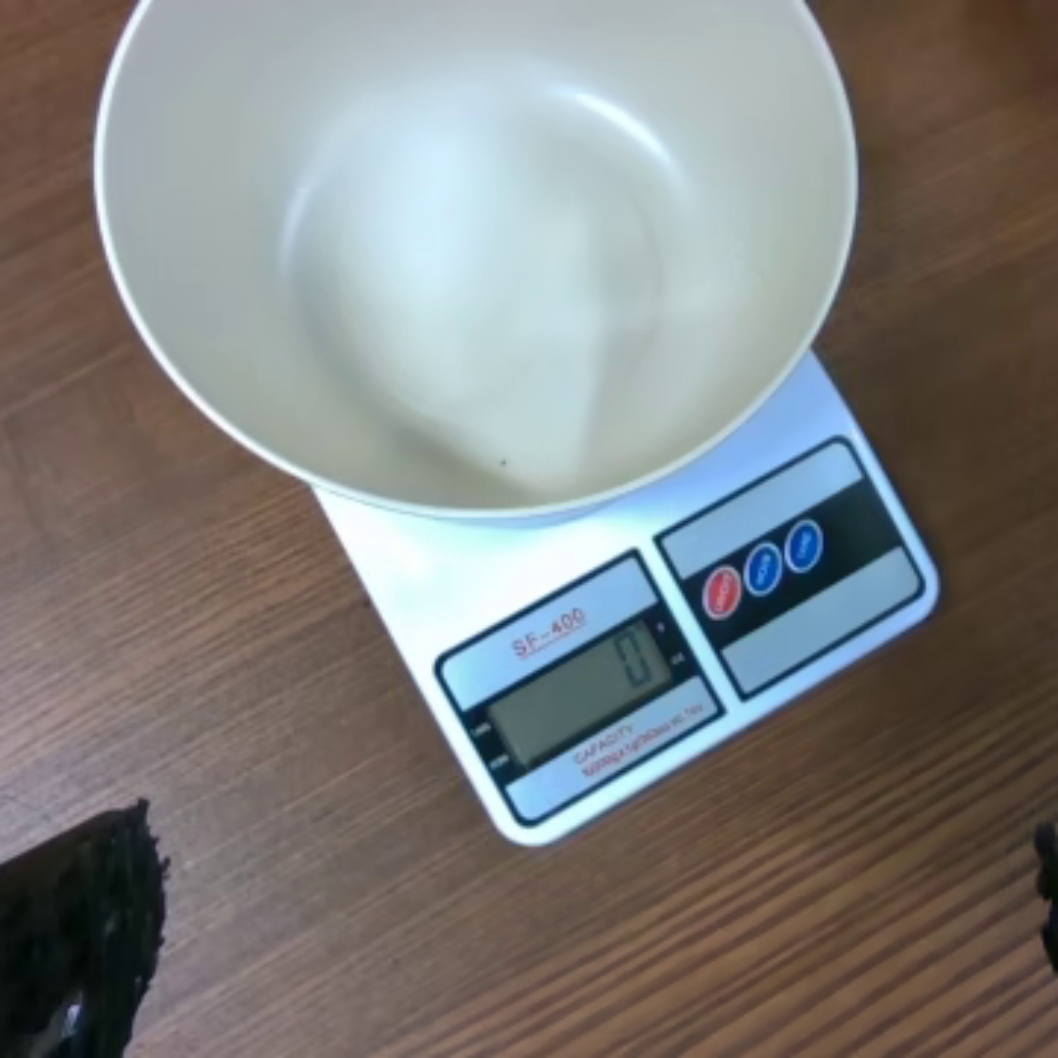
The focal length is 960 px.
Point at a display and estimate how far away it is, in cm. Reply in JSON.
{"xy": [612, 674], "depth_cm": 27.6}
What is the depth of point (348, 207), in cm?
26.7
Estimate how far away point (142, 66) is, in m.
0.210
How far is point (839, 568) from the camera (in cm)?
28.7
